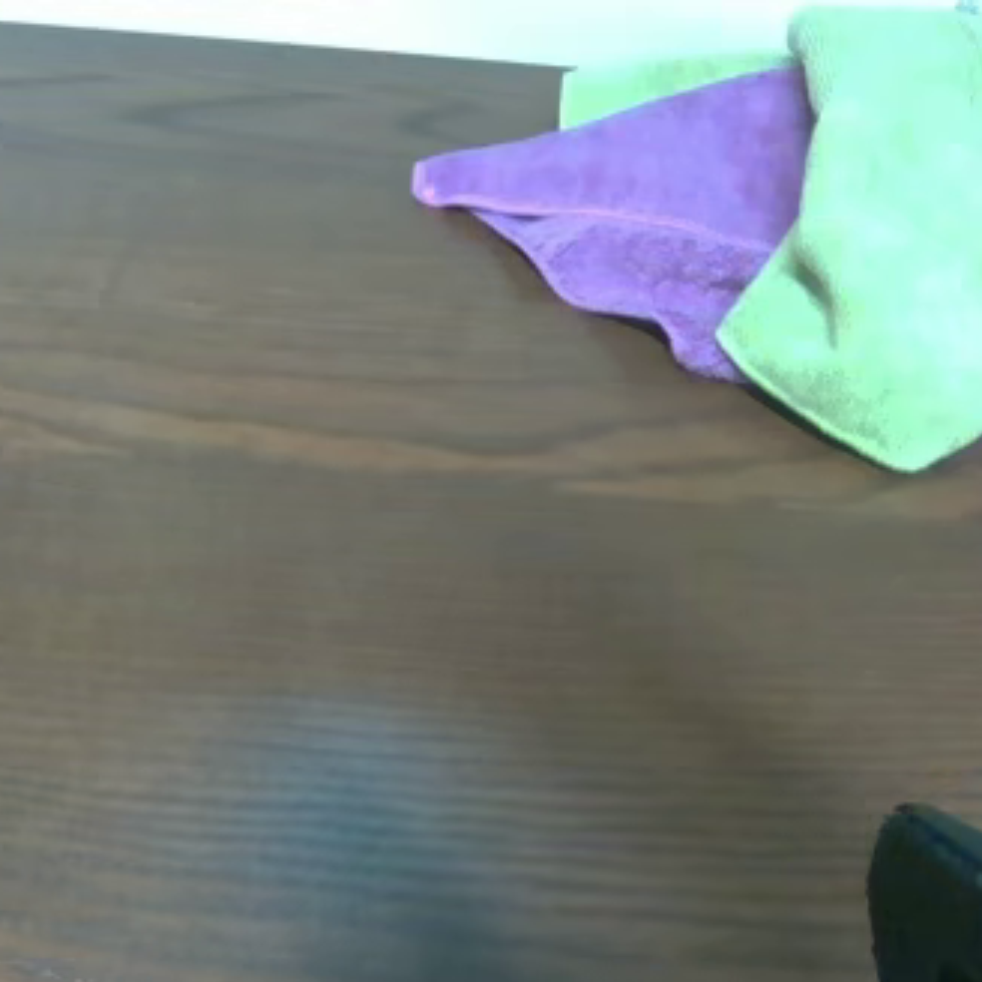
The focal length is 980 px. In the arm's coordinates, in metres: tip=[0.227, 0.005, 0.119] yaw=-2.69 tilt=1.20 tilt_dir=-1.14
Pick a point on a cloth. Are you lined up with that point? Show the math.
Cloth: at (642, 199)
Going straight down, the gripper lands: below the picture
Error right in the picture ≈ 0.110 m
Error up in the picture ≈ 0.327 m
Picture right, in the arm's axes = (cos(yaw), sin(yaw)) = (cos(-2.69), sin(-2.69)) = (-0.900, -0.436)
Picture up, in the arm's axes = (-sin(yaw), cos(yaw)) = (0.436, -0.900)
Move = error right × picture right + error up × picture up = 0.110 × (-0.900, -0.436) + 0.327 × (0.436, -0.900) = (0.044, -0.342) m
New position = tip + move = (0.227, 0.005) + (0.044, -0.342) = (0.271, -0.337) m
Distance to move = √(0.044² + (-0.342)²) = 0.345 m
Lined up (within 0.02 m)? 0.345 ≥ 0.02, so no
